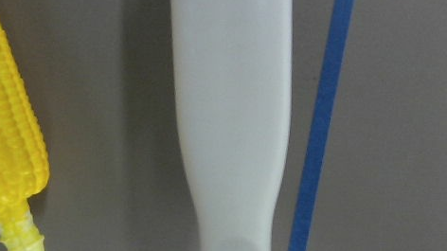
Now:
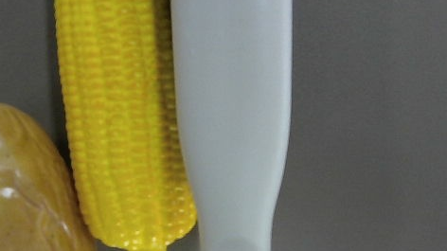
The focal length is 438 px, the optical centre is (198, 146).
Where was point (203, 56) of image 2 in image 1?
moved
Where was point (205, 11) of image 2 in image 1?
moved
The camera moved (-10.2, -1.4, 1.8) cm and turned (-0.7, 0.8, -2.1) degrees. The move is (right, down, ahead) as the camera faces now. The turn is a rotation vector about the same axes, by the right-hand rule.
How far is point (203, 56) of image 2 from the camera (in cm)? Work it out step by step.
Same point in image 1: it moved, so can't triangulate
Depth by eye ≈ 12.1 cm
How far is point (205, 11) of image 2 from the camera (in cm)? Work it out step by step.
Same point in image 1: it moved, so can't triangulate
Depth by eye ≈ 12.0 cm
